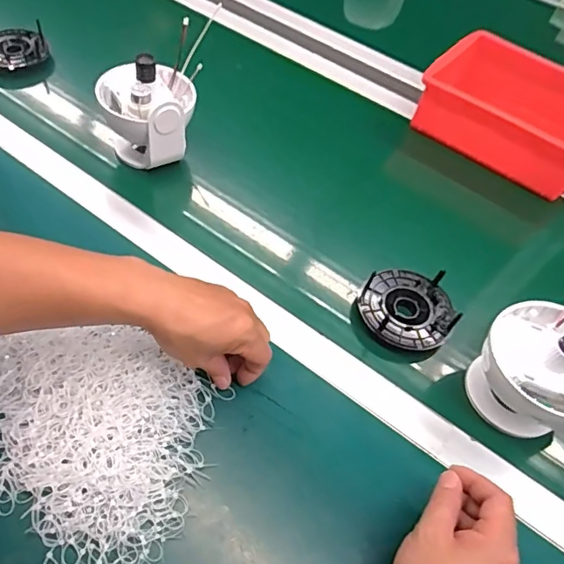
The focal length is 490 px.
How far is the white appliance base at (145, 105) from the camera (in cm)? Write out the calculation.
Endpoints: (145, 54), (145, 170)
Actual span ≈ 14.5 cm
Span in the image = 170 - 54 = 116 px
Depth = focal length · actual span / span in the image = 490 · 14.5 / 116 = 61.2 cm
